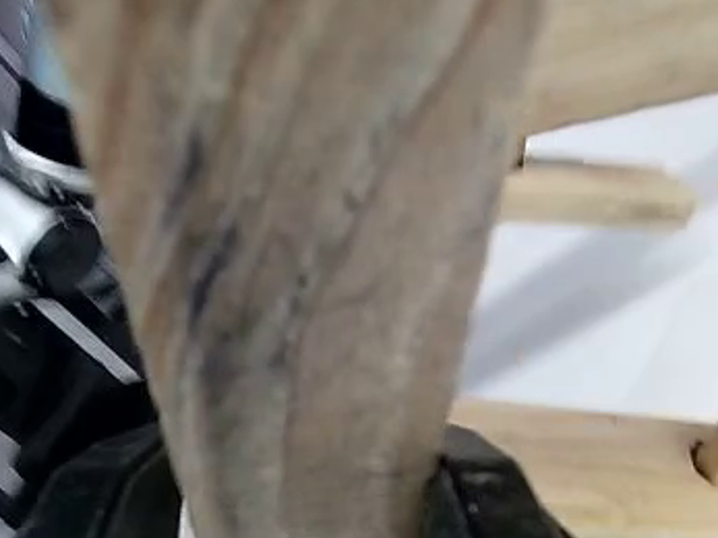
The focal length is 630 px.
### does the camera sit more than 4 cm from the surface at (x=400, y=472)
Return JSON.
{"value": true}

